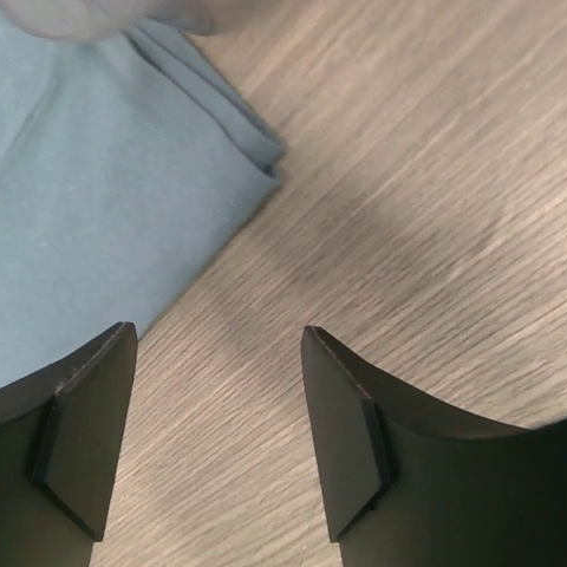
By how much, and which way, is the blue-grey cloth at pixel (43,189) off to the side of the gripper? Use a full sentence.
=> The lateral move that lines the hand up with the blue-grey cloth is 94mm to the left.
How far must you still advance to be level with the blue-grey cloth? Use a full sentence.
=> The remaining forward travel before the fingers are even with the blue-grey cloth is 112mm.
